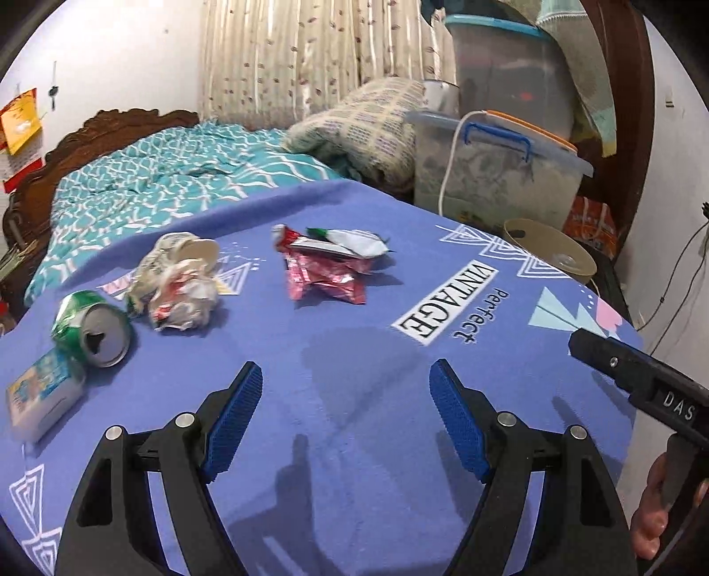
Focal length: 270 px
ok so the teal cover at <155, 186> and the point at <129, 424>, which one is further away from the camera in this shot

teal cover at <155, 186>

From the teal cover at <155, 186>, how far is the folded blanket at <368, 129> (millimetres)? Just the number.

802

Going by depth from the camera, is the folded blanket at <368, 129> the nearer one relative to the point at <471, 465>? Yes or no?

no

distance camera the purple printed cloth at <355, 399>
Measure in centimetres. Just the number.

16.8

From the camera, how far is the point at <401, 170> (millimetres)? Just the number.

640

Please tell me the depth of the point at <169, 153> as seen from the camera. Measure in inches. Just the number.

50.6

